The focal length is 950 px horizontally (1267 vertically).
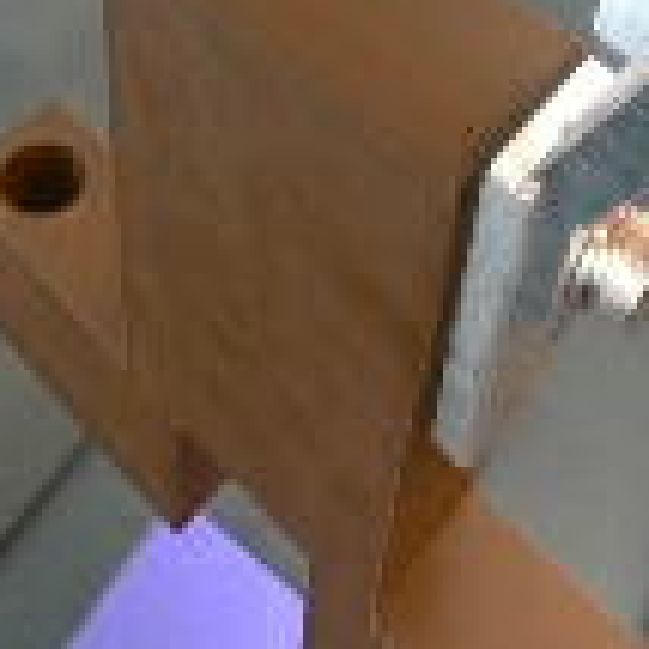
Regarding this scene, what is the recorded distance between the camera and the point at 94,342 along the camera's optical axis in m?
0.20

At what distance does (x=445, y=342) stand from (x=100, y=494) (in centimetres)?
37.9

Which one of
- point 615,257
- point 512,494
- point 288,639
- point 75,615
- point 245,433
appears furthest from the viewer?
point 512,494

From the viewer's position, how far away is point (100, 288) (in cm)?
20.3

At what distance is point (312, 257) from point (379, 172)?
0.02 m

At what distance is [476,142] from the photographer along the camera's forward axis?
4.64 inches

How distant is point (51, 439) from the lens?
1.561 feet

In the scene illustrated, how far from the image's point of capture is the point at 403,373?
0.432ft

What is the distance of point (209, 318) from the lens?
161 mm

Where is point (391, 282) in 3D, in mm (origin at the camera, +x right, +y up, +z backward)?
(8, 4, -126)

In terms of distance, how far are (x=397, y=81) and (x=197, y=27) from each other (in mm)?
30

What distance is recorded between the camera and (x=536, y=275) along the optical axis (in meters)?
0.12

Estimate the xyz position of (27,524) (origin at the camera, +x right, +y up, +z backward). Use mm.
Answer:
(-151, -76, -468)

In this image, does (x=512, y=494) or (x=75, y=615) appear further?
(x=512, y=494)

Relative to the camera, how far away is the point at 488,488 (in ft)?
1.65

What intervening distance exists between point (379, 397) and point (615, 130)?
0.05 m

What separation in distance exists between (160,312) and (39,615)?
311mm

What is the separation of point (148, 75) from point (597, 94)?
6.6 centimetres

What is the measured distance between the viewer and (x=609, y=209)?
10.7 cm

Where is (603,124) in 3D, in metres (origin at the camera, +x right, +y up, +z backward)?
(0.029, 0.015, -0.103)

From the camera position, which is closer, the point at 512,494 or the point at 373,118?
the point at 373,118

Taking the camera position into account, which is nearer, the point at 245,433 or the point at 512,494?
the point at 245,433

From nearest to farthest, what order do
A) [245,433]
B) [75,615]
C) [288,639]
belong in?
[245,433]
[288,639]
[75,615]
